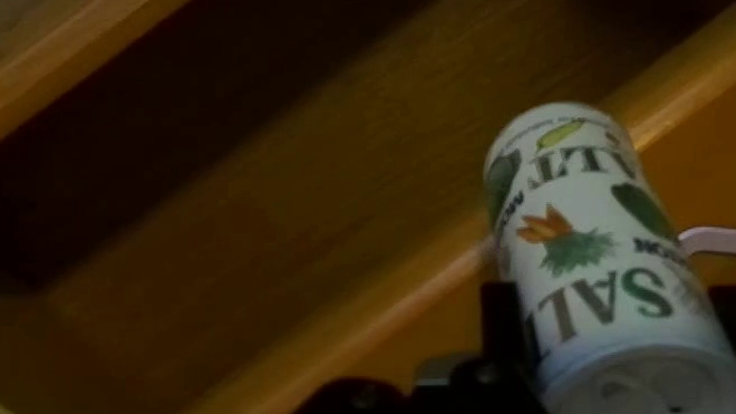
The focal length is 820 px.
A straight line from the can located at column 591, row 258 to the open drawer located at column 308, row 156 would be 41.1 centimeters long.
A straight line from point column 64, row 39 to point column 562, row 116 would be 23.9 centimeters long.
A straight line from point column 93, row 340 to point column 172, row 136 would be 15.9 centimeters long.
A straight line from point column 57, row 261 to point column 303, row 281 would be 15.9 centimeters long.
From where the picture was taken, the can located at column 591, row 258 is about 15.2 centimeters away.
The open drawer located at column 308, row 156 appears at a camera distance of 55.3 centimeters.
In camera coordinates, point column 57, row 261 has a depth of 55.4 centimeters.
